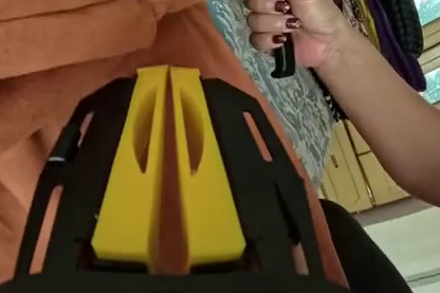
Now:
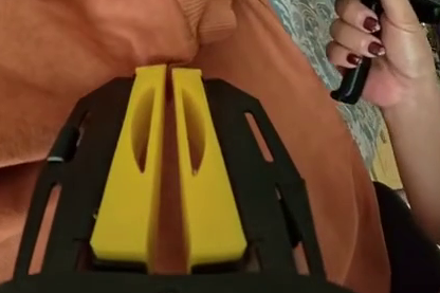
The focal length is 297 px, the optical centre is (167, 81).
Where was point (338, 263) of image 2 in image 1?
hidden
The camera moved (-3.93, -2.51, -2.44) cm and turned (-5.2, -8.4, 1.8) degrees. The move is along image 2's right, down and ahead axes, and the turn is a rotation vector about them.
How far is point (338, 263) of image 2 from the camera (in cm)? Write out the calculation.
Match in image 1: hidden, so can't triangulate
Estimated depth ≈ 37.5 cm
